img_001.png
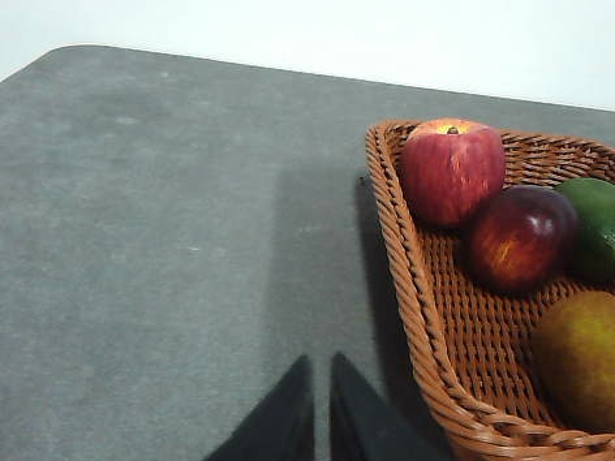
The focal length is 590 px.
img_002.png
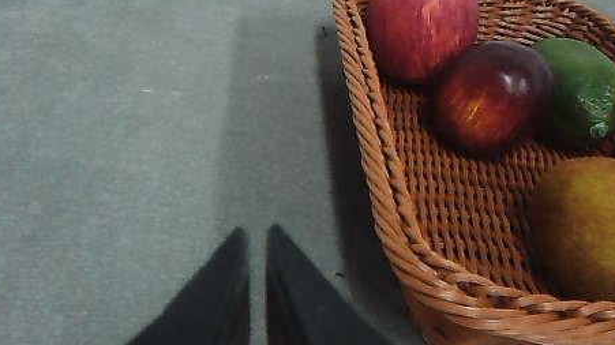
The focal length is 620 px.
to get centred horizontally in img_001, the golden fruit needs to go left.
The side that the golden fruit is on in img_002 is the right.
